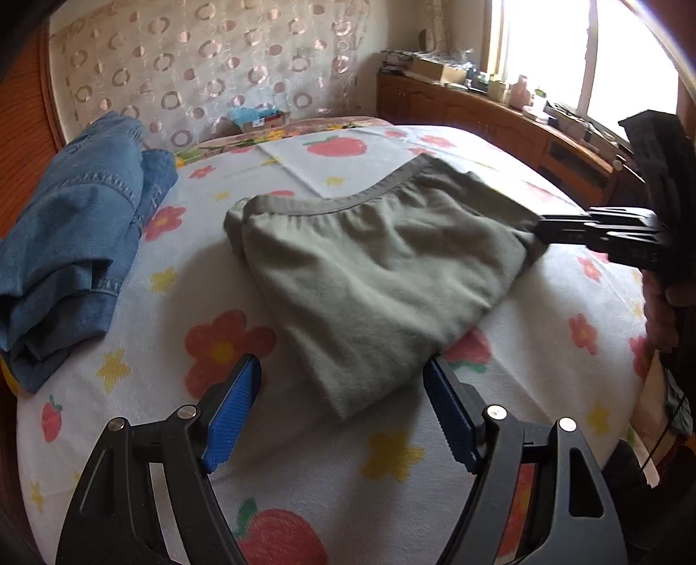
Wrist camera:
Distance of the wooden sideboard seen at 500,122 from the lens? -> 98.6 cm
Any grey-green pants in view? -> Yes
